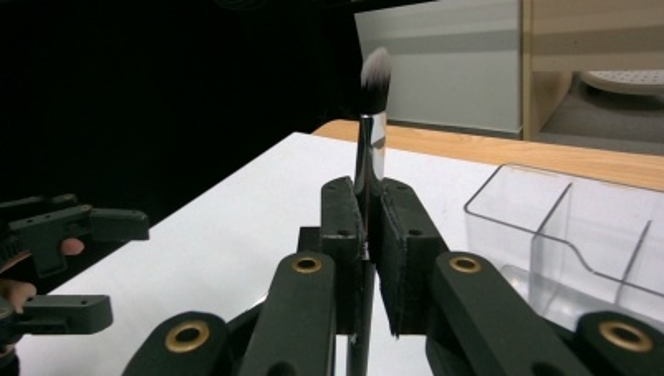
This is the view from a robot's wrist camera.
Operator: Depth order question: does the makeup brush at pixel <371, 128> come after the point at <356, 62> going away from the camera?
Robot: Nope.
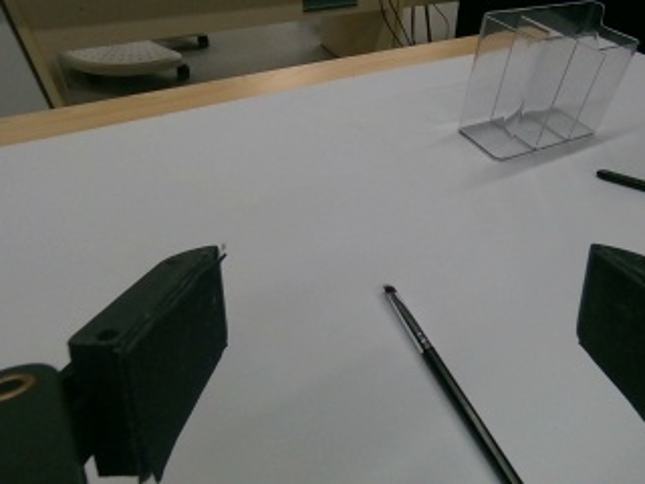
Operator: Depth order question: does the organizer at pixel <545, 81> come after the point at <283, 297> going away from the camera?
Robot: Yep.
